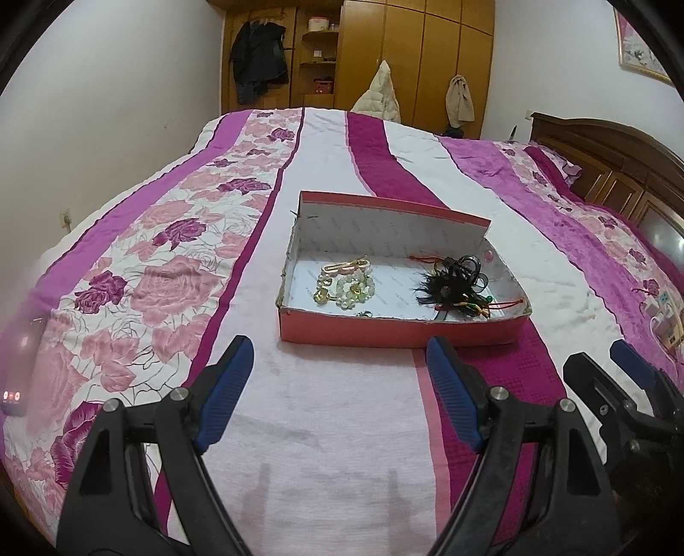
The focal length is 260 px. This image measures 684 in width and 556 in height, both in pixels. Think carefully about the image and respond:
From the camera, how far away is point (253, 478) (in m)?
0.136

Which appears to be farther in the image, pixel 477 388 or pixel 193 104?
pixel 193 104

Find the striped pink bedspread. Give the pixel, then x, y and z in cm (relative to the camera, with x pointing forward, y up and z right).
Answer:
(325, 428), at (17.7, -12.0, -0.9)

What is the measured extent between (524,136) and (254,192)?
89.27 inches

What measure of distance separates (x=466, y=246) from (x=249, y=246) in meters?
0.314

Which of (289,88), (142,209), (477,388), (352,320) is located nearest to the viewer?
(477,388)

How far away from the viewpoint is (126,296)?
252 millimetres

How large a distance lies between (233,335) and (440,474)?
22.2 cm

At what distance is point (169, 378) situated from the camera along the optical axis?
0.608 ft

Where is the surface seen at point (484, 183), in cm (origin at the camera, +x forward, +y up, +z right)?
(82.9, 33.0, 54.5)

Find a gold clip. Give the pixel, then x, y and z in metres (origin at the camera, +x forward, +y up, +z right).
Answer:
(346,267), at (0.329, 0.006, 0.012)

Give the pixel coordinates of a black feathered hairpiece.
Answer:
(453, 285)

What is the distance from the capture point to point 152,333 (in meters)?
0.219

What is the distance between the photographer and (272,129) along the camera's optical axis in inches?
37.90

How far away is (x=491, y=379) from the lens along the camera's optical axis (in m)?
0.216

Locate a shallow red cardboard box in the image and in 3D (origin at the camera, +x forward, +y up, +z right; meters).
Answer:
[398, 329], at (0.221, -0.050, 0.053)

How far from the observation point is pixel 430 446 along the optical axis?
0.543 feet

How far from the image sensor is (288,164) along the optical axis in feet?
2.263

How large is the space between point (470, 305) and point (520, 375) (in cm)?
10.2

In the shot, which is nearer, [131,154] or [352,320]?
[352,320]

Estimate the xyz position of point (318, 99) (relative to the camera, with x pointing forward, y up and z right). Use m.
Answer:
(2.257, 1.757, -0.193)
